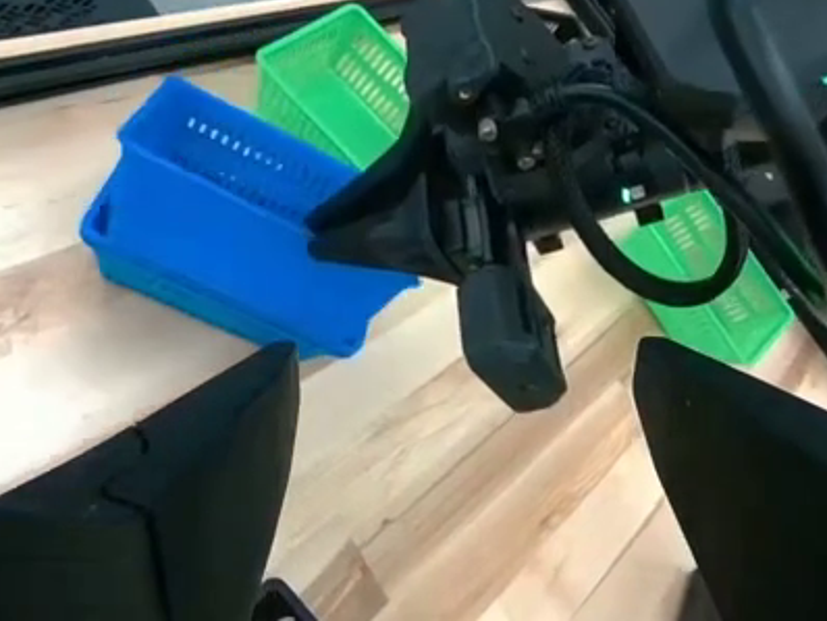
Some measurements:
From the end effector fingertips to the green basket @ (331, 100) it is forty-five centimetres.
From the end effector fingertips to the blue basket @ (194, 229) it is twenty-five centimetres.
